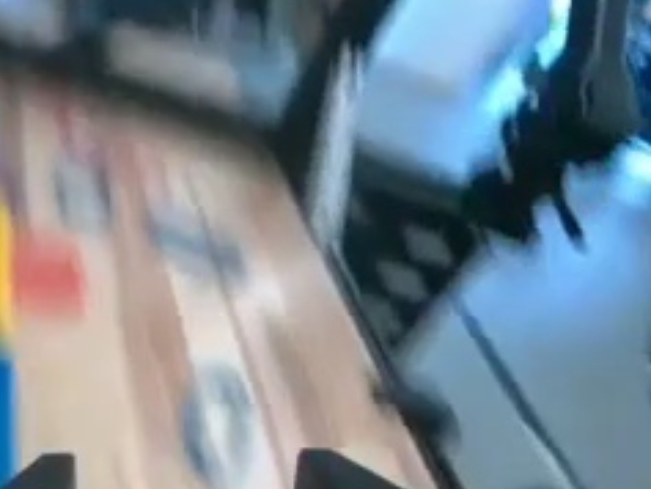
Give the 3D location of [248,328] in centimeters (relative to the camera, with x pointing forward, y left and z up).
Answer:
(55.0, 4.8, -5.1)

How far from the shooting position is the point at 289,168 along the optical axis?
0.777 m

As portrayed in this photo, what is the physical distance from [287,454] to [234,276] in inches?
6.37

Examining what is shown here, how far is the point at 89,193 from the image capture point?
1.923 feet

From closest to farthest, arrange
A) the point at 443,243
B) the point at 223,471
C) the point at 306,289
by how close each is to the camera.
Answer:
the point at 223,471 < the point at 306,289 < the point at 443,243

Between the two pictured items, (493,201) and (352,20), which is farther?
(493,201)

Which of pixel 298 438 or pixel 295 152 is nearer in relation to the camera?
pixel 298 438

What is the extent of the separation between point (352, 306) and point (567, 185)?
0.321 meters

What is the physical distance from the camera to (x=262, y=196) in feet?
2.367

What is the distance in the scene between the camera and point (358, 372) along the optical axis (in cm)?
57.4

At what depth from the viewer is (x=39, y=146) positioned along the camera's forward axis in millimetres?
603

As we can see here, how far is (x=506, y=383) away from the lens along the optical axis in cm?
266.6

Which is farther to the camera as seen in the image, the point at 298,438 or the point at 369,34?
the point at 369,34

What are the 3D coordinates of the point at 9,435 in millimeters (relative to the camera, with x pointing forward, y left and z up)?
(293, 109, -66)

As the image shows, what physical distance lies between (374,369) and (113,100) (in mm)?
306

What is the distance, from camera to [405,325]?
91.7 cm

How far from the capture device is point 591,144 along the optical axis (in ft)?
2.784

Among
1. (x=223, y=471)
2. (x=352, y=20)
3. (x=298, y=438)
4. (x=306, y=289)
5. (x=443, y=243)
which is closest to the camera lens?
(x=223, y=471)

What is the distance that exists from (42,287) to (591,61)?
53.5 centimetres

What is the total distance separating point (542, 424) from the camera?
8.457ft

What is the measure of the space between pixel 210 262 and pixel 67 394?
0.635ft

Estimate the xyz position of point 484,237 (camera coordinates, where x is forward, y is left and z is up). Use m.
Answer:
(0.888, -0.142, 0.004)

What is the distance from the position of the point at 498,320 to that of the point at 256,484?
2636 millimetres
